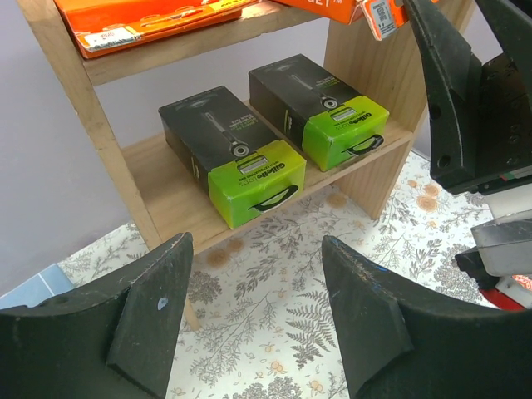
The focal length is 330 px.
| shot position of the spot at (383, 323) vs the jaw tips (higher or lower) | Lower |
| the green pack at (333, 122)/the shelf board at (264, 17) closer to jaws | The shelf board |
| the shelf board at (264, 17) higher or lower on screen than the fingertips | Higher |
